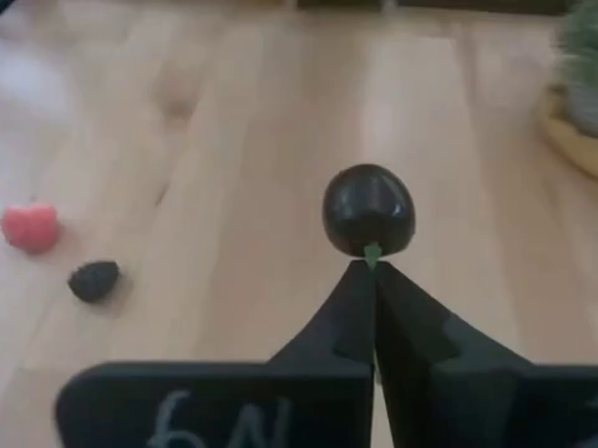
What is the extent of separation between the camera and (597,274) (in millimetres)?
251

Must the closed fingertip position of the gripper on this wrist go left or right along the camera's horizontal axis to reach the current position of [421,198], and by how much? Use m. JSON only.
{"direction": "right", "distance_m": 0.072}

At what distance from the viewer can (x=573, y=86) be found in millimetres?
296

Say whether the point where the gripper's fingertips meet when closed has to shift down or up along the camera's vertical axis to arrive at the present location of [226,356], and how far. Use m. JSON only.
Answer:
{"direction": "down", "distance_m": 0.057}

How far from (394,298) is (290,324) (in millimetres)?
165

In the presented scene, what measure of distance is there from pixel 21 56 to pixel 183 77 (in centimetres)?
15.7

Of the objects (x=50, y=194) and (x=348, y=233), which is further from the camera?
(x=50, y=194)

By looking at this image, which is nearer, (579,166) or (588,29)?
(588,29)

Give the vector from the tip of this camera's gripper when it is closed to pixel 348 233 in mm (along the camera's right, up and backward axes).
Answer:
(-4, 15, -4)

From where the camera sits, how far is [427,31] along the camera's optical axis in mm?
409

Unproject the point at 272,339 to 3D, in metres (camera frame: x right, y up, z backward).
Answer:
(-0.015, -0.066, -0.235)

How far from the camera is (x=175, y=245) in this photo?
10.66 inches

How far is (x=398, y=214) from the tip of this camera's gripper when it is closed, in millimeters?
22

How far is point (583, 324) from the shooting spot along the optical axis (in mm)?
233

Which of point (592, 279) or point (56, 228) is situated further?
point (56, 228)

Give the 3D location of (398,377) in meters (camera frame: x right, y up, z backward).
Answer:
(0.019, -0.029, -0.075)

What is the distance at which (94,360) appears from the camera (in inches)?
9.07

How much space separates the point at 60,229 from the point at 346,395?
11.64 inches

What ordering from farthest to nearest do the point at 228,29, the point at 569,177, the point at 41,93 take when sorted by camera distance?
the point at 228,29
the point at 41,93
the point at 569,177

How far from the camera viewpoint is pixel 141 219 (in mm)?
283

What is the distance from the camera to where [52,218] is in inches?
10.77

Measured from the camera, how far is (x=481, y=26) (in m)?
0.414

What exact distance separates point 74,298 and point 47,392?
5.4cm

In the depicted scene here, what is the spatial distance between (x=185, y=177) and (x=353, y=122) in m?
0.142

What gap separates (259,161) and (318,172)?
4.6 centimetres

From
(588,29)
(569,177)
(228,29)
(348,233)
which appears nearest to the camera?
(348,233)

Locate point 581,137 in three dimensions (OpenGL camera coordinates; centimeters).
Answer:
(21.9, 6.7, -29.4)
